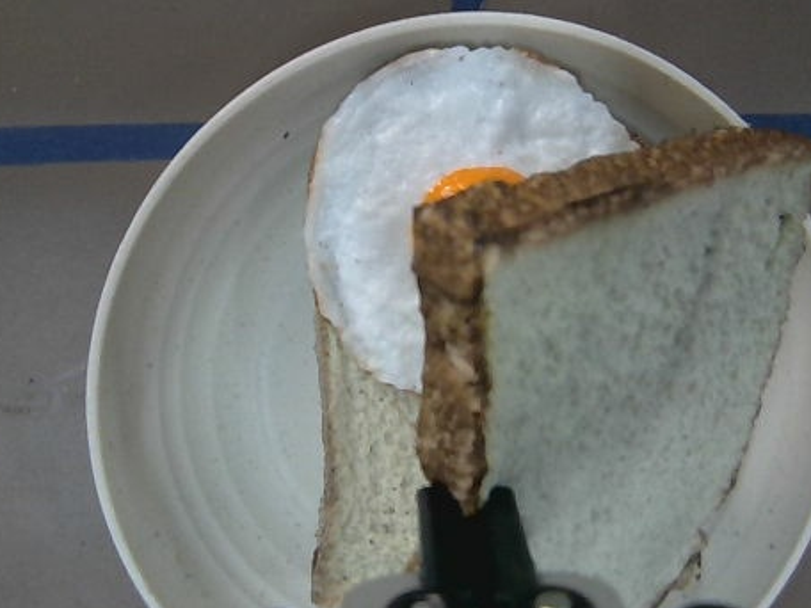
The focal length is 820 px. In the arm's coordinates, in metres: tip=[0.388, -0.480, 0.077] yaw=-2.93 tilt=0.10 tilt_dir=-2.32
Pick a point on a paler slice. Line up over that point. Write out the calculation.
Paler slice: at (356, 511)
Going straight down, the gripper lands at: (431, 453)
Offset right in the picture ≈ -0.020 m
Offset up in the picture ≈ -0.014 m
Picture right, in the arm's axes = (cos(yaw), sin(yaw)) = (cos(-2.93), sin(-2.93)) = (-0.978, -0.210)
Picture up, in the arm's axes = (-sin(yaw), cos(yaw)) = (0.210, -0.978)
Move = offset right * picture right + offset up * picture up = -0.020 * (-0.978, -0.210) + (-0.014) * (0.210, -0.978) = (0.017, 0.018) m
Goal = tip + move = (0.388, -0.480) + (0.017, 0.018) = (0.405, -0.462) m
Length of the move = sqrt(0.017^2 + 0.018^2) = 0.025 m
Already lined up (within 0.02 m)? 0.025 >= 0.02, so no
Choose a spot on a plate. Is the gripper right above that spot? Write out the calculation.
Plate: at (171, 404)
Going straight down, the gripper lands at: (431, 453)
Offset right in the picture ≈ -0.068 m
Offset up in the picture ≈ 0.015 m
Picture right, in the arm's axes = (cos(yaw), sin(yaw)) = (cos(-2.93), sin(-2.93)) = (-0.978, -0.210)
Picture up, in the arm's axes = (-sin(yaw), cos(yaw)) = (0.210, -0.978)
Move = offset right * picture right + offset up * picture up = -0.068 * (-0.978, -0.210) + 0.015 * (0.210, -0.978) = (0.070, 0.000) m
Goal = tip + move = (0.388, -0.480) + (0.070, 0.000) = (0.458, -0.480) m
Length of the move = sqrt(0.070^2 + 0.000^2) = 0.070 m
Lined up (within 0.02 m)? 0.070 >= 0.02, so no
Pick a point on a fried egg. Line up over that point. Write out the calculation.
Fried egg: at (436, 152)
Going straight down, the gripper lands at: (431, 453)
Offset right in the picture ≈ 0.002 m
Offset up in the picture ≈ 0.079 m
Picture right, in the arm's axes = (cos(yaw), sin(yaw)) = (cos(-2.93), sin(-2.93)) = (-0.978, -0.210)
Picture up, in the arm's axes = (-sin(yaw), cos(yaw)) = (0.210, -0.978)
Move = offset right * picture right + offset up * picture up = 0.002 * (-0.978, -0.210) + 0.079 * (0.210, -0.978) = (0.015, -0.078) m
Goal = tip + move = (0.388, -0.480) + (0.015, -0.078) = (0.403, -0.558) m
Length of the move = sqrt(0.015^2 + (-0.078)^2) = 0.079 m
Already lined up (within 0.02 m)? 0.079 >= 0.02, so no
